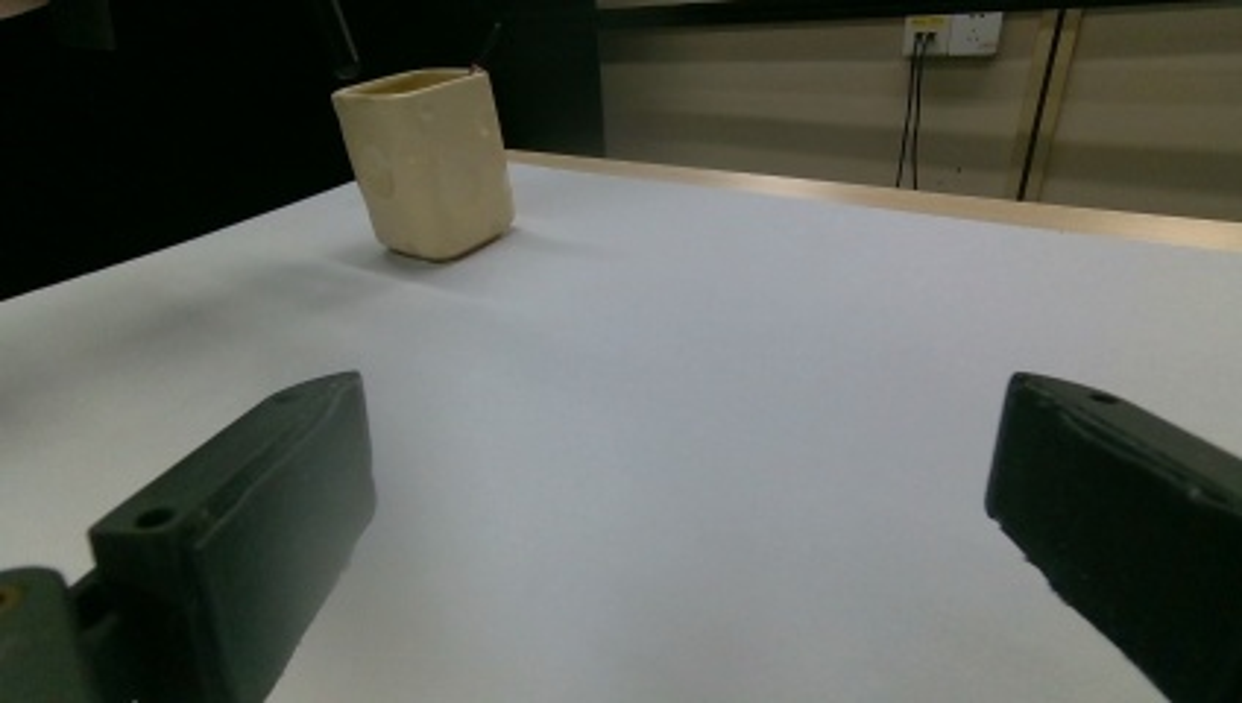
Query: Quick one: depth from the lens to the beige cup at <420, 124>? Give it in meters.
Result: I'd say 0.378 m.
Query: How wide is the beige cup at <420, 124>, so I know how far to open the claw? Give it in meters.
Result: Maybe 0.096 m.
